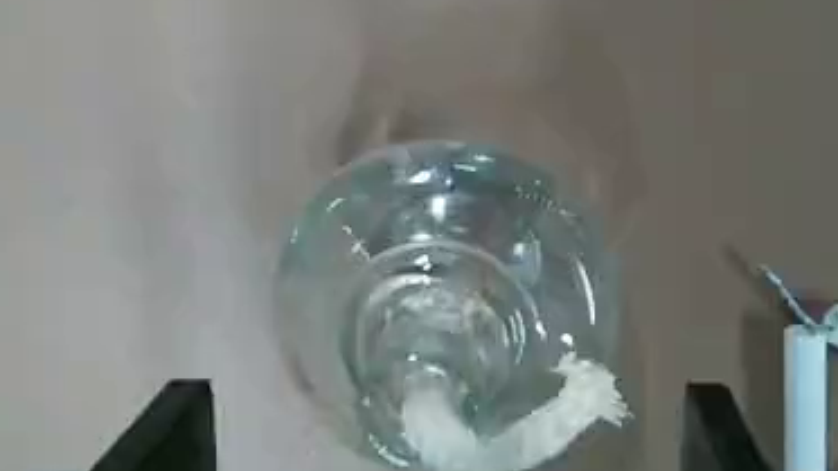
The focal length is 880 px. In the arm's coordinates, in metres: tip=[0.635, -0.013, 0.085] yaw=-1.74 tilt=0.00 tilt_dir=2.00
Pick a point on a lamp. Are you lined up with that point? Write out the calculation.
Lamp: pixel (442, 303)
Going straight down, the gripper lands at: (454, 394)
Error right in the picture ≈ -0.006 m
Error up in the picture ≈ 0.003 m
Picture right, in the arm's axes = (cos(yaw), sin(yaw)) = (cos(-1.74), sin(-1.74)) = (-0.168, -0.986)
Picture up, in the arm's axes = (-sin(yaw), cos(yaw)) = (0.986, -0.168)
Move = error right · picture right + error up · picture up = -0.006 · (-0.168, -0.986) + 0.003 · (0.986, -0.168) = (0.004, 0.005) m
Goal = tip + move = (0.635, -0.013) + (0.004, 0.005) = (0.639, -0.008) m
Length of the move = √(0.004² + 0.005²) = 0.006 m
Lined up (within 0.02 m)? 0.006 < 0.02, so yes
